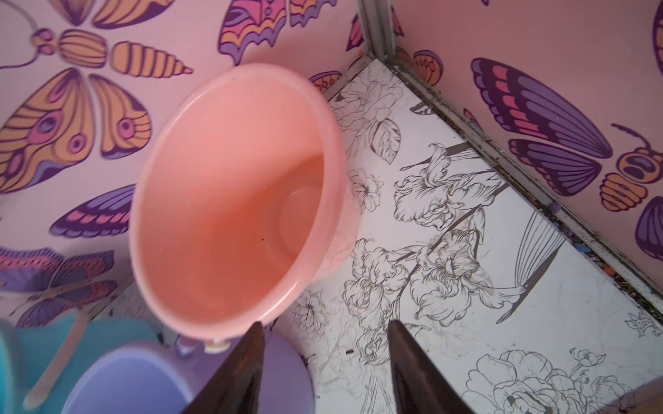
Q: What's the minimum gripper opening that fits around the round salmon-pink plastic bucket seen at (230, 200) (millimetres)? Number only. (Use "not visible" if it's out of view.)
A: 205
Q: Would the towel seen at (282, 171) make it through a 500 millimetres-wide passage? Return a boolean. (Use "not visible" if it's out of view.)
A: not visible
